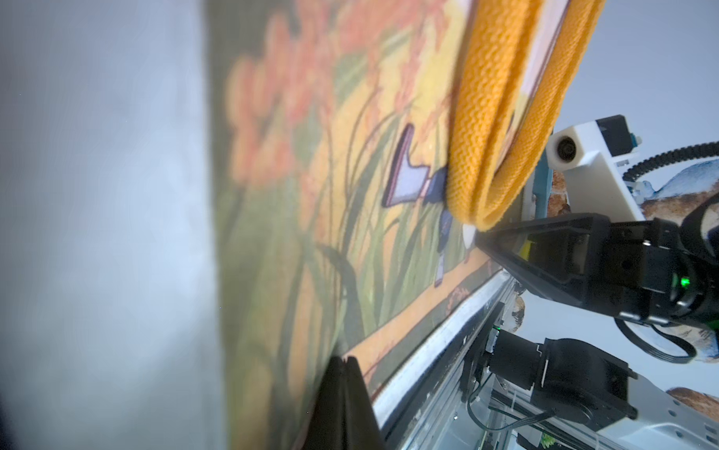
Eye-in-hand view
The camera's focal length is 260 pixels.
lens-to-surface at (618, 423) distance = 0.319 m.
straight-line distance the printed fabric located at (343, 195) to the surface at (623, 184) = 0.256 m.
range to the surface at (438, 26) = 0.071 m.
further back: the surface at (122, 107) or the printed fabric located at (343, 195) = The printed fabric located at (343, 195).
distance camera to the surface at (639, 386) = 0.335 m.
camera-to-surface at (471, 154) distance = 0.105 m.
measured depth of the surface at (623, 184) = 0.217 m.
